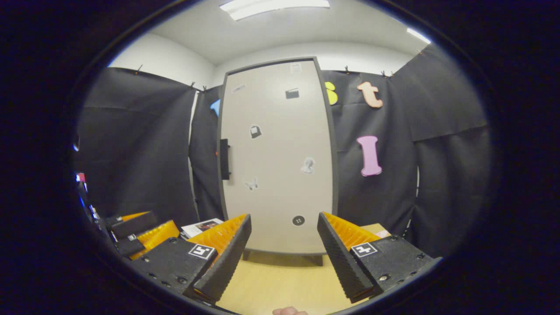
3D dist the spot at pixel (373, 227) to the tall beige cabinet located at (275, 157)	29.5 inches
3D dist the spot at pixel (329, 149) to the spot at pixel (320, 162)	1.6 inches
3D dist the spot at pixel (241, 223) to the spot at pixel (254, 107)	13.1 inches
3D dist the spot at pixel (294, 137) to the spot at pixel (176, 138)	37.3 inches
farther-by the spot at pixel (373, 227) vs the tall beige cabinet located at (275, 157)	9.8 inches
